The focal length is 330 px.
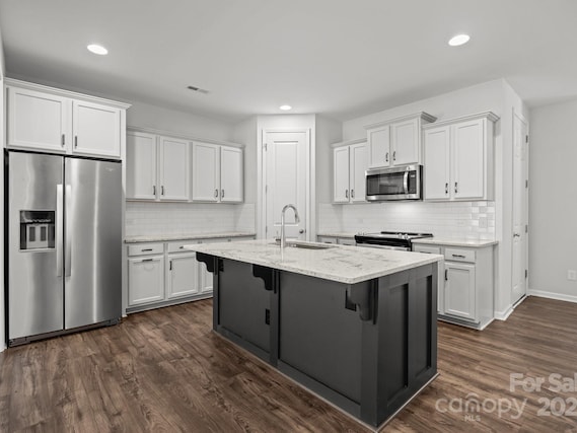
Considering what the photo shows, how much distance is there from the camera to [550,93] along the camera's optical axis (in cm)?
417

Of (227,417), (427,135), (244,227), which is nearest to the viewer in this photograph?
(227,417)

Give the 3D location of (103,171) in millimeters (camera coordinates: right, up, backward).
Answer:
(-1923, 465, -3477)

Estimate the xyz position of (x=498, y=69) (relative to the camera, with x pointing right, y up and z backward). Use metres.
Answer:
(2.21, 1.55, -3.49)

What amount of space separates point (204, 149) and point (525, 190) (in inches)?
183

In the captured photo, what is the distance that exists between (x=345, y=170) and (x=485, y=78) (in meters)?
2.11

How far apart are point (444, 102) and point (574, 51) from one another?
52.2 inches

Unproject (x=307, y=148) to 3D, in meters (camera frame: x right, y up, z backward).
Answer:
(0.29, 1.04, -5.07)

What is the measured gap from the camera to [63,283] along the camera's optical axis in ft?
10.7

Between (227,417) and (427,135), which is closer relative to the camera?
(227,417)

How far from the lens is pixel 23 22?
265 centimetres

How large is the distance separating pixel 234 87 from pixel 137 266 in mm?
2463

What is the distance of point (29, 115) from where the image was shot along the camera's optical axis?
3.17 metres

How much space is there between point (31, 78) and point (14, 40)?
97cm

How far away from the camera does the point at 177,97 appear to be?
14.6 feet

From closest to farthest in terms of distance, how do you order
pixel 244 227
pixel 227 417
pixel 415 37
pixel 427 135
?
pixel 227 417, pixel 415 37, pixel 427 135, pixel 244 227

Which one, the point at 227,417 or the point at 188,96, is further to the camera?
the point at 188,96

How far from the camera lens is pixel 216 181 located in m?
5.08

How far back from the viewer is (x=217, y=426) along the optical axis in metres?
1.90

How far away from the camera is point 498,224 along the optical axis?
3776mm

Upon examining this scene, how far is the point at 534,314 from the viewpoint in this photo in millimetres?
3915

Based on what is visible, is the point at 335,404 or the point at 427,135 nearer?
the point at 335,404

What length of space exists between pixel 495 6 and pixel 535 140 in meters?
3.11
